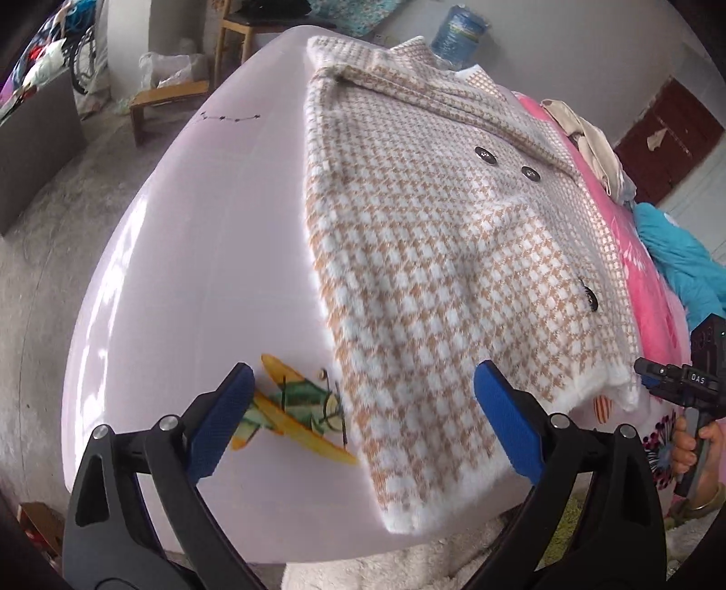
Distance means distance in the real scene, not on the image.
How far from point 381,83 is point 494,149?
154mm

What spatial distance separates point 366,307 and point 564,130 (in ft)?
2.501

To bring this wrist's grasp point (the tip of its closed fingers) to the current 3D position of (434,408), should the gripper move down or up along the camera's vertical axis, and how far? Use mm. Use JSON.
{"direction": "down", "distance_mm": 22}

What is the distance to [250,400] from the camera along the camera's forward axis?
10.4 centimetres

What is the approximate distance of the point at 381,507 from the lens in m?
0.102

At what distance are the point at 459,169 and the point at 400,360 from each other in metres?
0.190

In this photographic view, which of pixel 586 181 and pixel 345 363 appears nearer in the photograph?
pixel 345 363

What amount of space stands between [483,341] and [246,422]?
13.1 centimetres

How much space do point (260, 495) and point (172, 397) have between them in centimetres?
6.0

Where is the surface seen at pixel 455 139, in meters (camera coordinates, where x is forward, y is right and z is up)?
(0.264, 0.099, 0.165)

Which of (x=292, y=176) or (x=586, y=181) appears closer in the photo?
(x=292, y=176)

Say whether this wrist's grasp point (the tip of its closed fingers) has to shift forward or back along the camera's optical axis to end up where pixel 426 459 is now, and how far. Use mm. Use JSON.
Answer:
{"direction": "back", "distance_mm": 21}

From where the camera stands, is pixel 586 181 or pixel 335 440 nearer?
pixel 335 440

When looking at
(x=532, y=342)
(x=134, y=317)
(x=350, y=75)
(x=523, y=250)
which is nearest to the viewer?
(x=134, y=317)

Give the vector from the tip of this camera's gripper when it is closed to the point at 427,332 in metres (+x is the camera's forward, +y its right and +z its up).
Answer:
(0.008, 0.032, 0.013)

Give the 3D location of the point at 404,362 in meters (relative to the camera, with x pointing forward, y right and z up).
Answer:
(0.128, 0.018, -0.034)

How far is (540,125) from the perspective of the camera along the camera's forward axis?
1.368 ft

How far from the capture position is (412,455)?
0.354ft

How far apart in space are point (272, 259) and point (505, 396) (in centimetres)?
12.7

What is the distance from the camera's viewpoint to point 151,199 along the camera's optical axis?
131mm

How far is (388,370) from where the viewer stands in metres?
0.122

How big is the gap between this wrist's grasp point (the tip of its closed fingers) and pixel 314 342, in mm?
26

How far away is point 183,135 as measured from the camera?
0.159 metres

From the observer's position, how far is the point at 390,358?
0.411 feet

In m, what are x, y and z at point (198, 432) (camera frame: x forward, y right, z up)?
(0.064, -0.049, -0.042)

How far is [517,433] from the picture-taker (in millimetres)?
70

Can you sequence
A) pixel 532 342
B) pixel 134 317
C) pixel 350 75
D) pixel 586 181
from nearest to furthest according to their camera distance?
1. pixel 134 317
2. pixel 532 342
3. pixel 350 75
4. pixel 586 181
